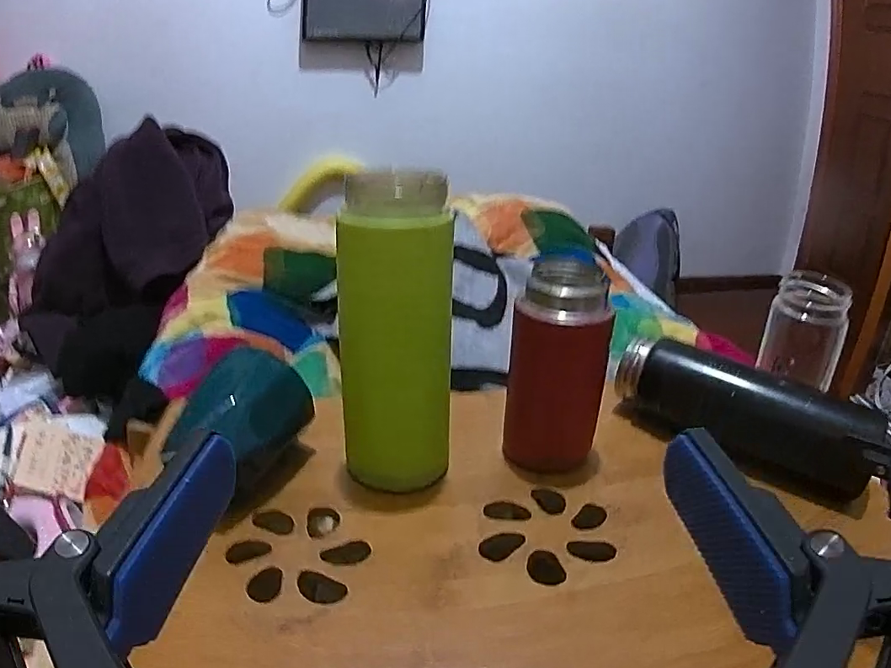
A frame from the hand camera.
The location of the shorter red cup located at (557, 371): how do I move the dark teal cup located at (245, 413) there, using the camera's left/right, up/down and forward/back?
6.7 in to the right, then 0.9 in up, then 0.8 in forward
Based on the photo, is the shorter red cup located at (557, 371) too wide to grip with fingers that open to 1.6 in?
yes
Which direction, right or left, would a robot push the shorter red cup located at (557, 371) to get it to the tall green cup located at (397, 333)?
left
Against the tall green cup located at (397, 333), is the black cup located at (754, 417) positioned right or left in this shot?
right
